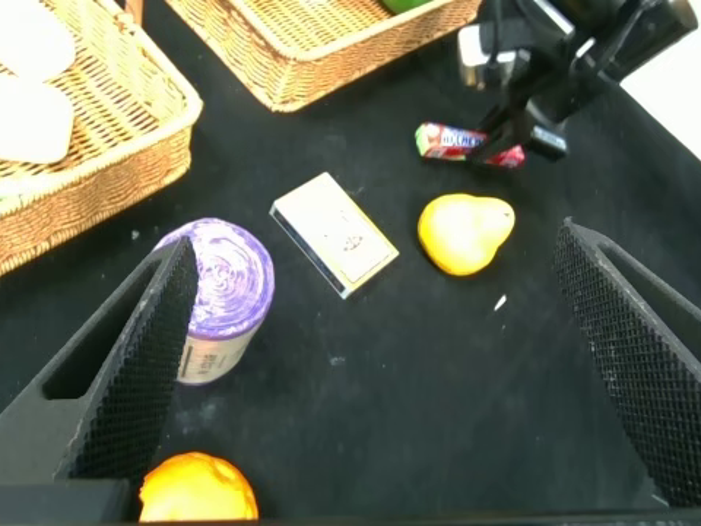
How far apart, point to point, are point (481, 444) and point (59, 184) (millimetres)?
344 mm
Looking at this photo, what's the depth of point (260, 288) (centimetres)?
23.6 cm
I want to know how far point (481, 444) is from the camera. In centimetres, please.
36.8 cm
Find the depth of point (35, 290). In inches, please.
11.7 in
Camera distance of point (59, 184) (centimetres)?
26.8 cm
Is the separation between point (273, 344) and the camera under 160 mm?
No
